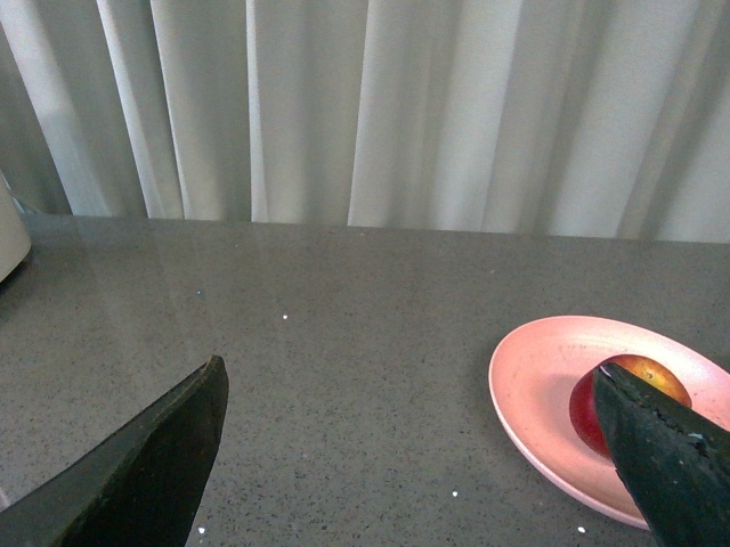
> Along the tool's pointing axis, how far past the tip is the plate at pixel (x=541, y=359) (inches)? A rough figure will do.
11 inches.
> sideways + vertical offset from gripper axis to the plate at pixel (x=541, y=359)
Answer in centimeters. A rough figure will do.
Right by 17 centimeters; down by 23 centimeters.
